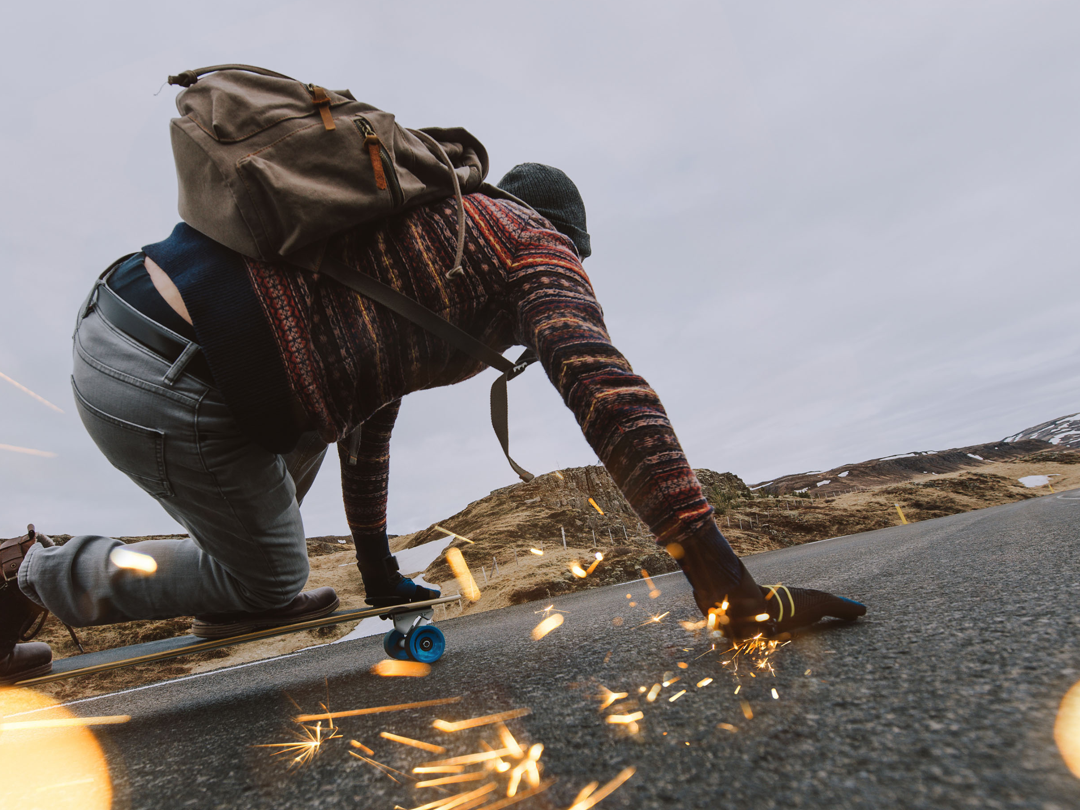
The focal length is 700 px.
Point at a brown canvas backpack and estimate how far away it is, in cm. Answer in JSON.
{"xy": [321, 182], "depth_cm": 77.3}
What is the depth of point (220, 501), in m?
0.87
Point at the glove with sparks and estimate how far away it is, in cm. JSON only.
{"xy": [747, 594], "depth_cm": 73.9}
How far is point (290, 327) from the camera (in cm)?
78.5
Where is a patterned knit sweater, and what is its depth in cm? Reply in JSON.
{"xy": [492, 309], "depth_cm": 89.0}
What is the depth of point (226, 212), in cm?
77.2
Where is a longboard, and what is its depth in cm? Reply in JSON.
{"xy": [181, 647], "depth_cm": 99.6}
